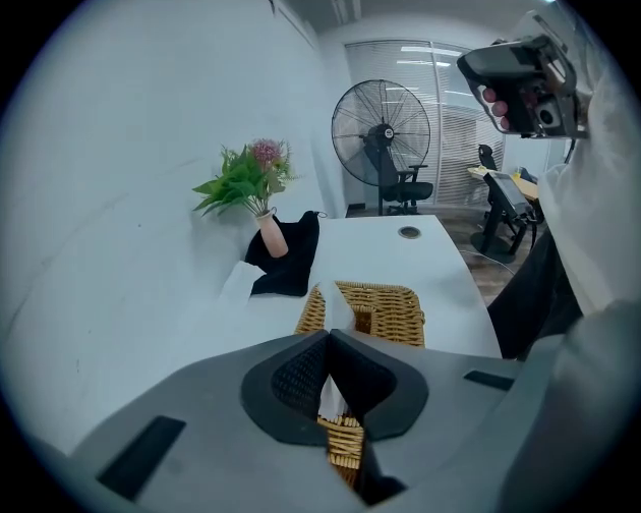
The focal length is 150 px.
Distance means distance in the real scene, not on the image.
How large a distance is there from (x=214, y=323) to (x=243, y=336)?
0.096 metres

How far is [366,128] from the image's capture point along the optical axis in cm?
85.5

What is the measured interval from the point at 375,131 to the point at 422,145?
1.276ft

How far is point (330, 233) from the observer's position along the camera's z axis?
475 mm

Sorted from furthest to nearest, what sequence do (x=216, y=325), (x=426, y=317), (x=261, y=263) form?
(x=261, y=263), (x=216, y=325), (x=426, y=317)

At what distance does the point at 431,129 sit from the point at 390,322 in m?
2.434

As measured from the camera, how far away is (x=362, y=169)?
102.9cm

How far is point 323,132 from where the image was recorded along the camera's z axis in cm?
115.9

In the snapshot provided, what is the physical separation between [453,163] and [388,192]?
1150 mm

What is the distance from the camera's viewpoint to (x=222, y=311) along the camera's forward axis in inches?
12.23

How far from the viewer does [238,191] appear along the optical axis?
0.911 feet

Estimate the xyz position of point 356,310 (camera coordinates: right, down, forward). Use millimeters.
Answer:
(39, 60, 161)

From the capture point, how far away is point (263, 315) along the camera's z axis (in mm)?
290

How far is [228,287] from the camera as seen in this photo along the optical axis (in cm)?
35.1

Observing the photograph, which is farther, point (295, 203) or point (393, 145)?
point (393, 145)

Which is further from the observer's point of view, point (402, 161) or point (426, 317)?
point (402, 161)

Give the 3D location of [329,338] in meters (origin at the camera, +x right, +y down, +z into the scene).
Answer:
(0.006, 0.057, 0.099)

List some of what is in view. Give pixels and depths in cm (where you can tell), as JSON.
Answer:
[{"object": "slim pink vase", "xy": [272, 235], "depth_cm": 40.1}, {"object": "black cloth", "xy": [287, 262], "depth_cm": 39.8}, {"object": "thin white tissue", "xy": [329, 394]}, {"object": "pink flower", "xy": [265, 152], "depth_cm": 29.8}, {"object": "black standing fan", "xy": [382, 132], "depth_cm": 85.9}]
